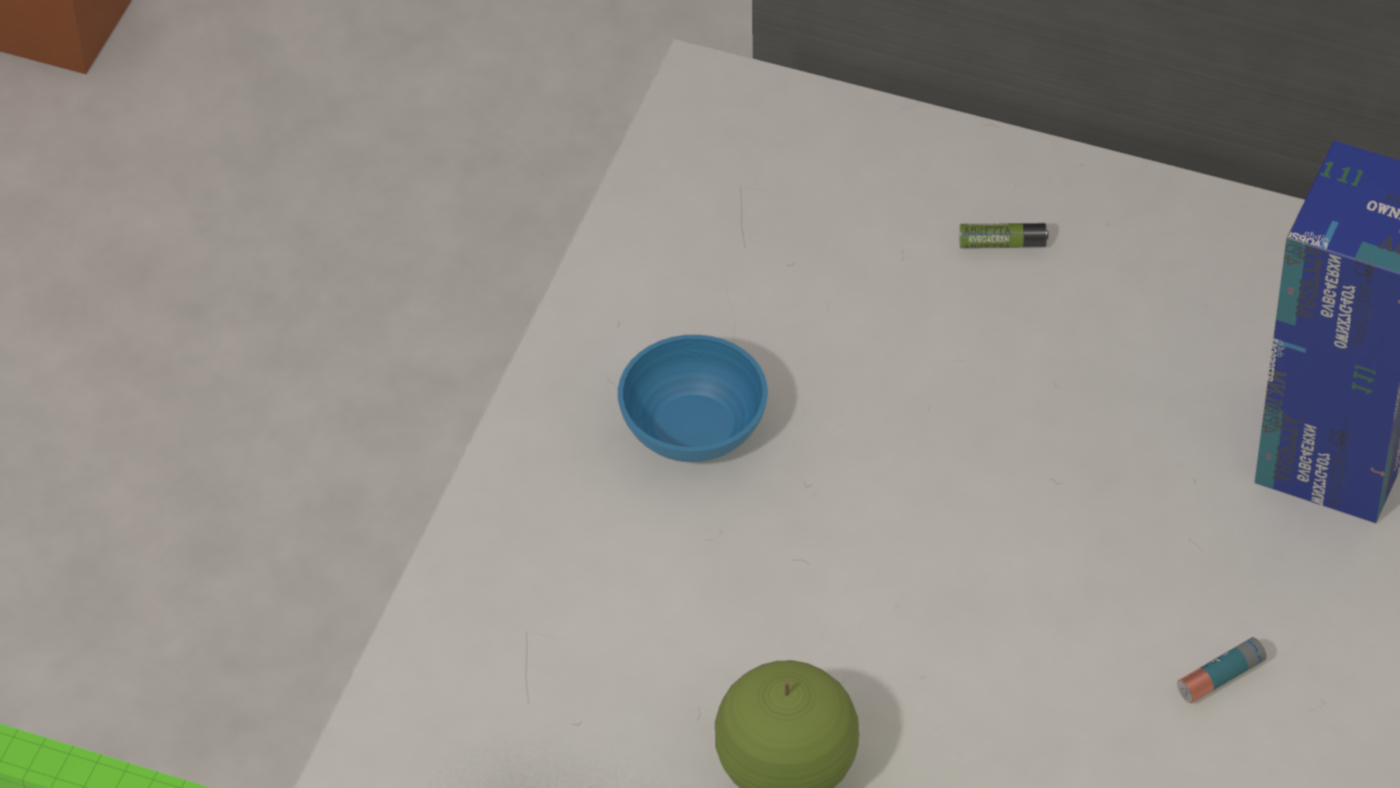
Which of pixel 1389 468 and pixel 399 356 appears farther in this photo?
pixel 399 356

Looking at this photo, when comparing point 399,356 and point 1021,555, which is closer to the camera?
point 1021,555

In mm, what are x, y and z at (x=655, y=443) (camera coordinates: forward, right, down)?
(2444, -24, 27)

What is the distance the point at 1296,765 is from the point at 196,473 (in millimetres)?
1337

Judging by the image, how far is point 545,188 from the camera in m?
3.650

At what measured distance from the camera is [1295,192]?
2.842 m

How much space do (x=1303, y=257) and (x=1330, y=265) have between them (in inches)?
0.58

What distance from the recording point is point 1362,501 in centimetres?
243.2

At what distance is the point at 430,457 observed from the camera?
3.475m

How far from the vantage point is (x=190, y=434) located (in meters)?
3.494

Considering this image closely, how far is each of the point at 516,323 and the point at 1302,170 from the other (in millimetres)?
910

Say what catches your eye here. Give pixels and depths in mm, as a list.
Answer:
- battery [1003,235]: 2562 mm

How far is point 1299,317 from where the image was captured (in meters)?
2.341

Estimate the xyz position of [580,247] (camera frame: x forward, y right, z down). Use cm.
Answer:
(257.8, -6.9, -8.5)

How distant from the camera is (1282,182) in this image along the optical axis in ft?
9.316

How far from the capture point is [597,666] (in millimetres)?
2391

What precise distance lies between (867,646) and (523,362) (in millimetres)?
277

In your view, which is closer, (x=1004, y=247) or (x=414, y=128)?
(x=1004, y=247)
